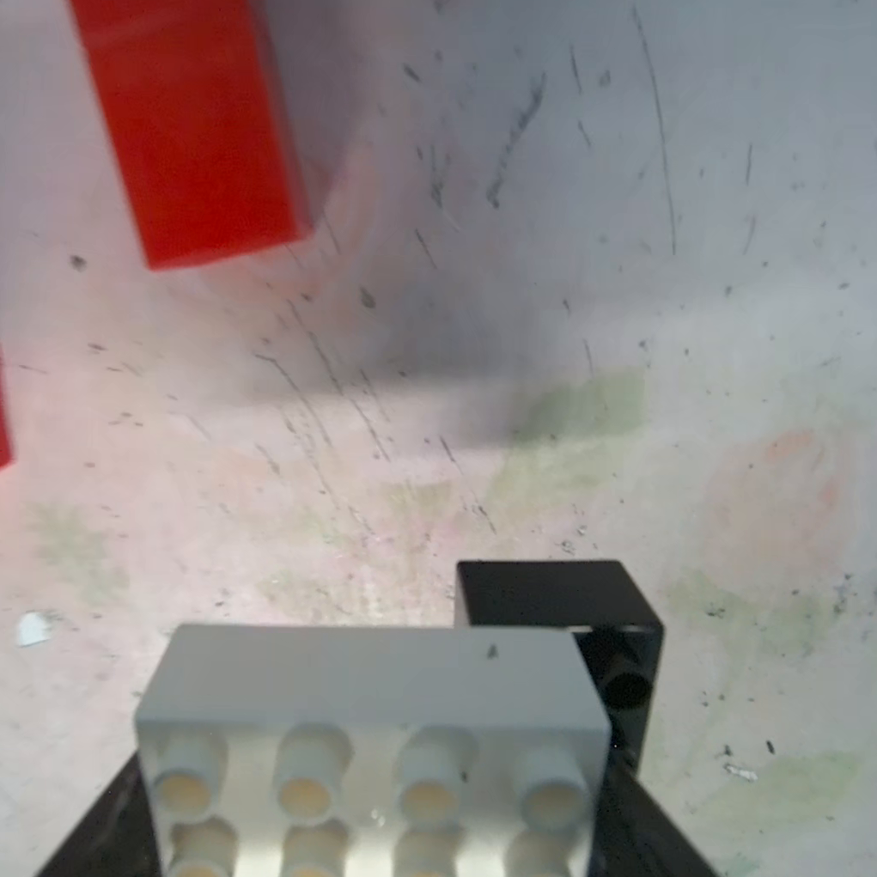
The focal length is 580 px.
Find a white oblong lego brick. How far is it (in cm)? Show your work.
Position in the image: (551, 790)
Opposite edges: (538, 746), (563, 830)
Apparent span = √((563 − 538)² + (830 − 746)²) = 88 px
Real span ≈ 1.1 cm
Distance from the camera = focal length × real span / apparent span = 580 × 1.1 / 88 = 7.2 cm
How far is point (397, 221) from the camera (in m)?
0.143
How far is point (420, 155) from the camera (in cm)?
13.8
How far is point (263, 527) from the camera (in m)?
0.166
